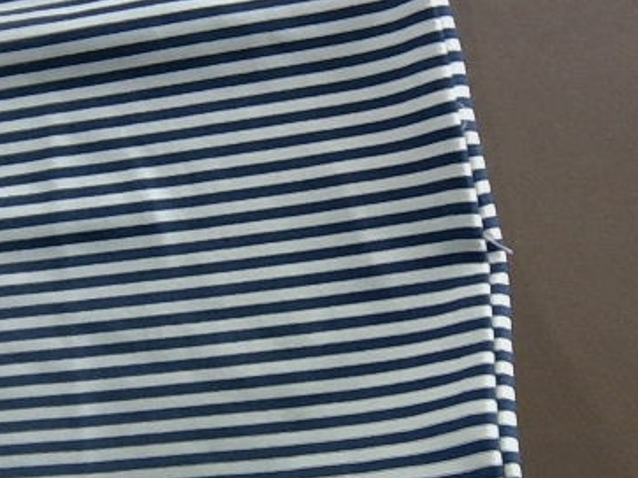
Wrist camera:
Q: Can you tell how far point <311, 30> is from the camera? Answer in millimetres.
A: 224 mm
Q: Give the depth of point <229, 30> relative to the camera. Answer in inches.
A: 9.0 in
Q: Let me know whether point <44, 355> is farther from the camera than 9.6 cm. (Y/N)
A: Y
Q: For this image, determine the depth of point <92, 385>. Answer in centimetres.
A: 22.6 cm
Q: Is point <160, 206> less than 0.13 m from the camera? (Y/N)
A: N
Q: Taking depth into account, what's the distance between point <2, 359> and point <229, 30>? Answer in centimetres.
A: 11.0 cm
